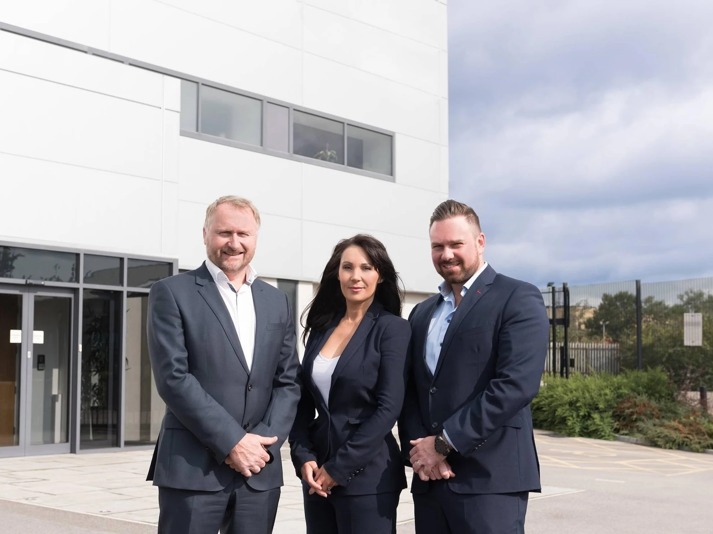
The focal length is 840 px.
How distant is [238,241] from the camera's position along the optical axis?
374 cm

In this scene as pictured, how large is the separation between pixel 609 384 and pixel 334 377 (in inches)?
552

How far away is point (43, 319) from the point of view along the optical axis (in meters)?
12.7

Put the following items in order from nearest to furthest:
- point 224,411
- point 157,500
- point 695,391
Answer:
point 224,411 < point 157,500 < point 695,391

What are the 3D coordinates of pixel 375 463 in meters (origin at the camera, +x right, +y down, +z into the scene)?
(0.08, 0.88, 3.73)

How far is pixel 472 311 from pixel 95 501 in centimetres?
615

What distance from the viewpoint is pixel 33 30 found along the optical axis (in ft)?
45.7

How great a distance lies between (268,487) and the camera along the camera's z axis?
3.64 m

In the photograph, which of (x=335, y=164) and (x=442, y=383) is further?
(x=335, y=164)

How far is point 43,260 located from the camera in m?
12.6

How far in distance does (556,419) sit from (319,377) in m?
13.9

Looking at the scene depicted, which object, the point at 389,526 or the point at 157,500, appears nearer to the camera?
the point at 389,526

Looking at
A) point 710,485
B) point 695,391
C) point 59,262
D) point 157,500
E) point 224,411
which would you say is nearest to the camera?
point 224,411

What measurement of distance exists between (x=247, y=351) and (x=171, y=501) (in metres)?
0.71

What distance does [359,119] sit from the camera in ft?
64.1

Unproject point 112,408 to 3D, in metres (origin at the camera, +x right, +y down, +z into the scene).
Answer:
(-3.89, 2.26, 13.30)

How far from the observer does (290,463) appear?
12.4 metres

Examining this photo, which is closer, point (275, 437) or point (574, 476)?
point (275, 437)

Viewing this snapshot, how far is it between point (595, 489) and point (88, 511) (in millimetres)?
5619

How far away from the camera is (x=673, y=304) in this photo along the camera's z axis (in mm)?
17530

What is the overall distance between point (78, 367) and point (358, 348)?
10.1 meters

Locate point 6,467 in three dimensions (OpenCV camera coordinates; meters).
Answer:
(-4.63, 2.66, 11.05)

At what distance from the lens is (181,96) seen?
16.2 metres
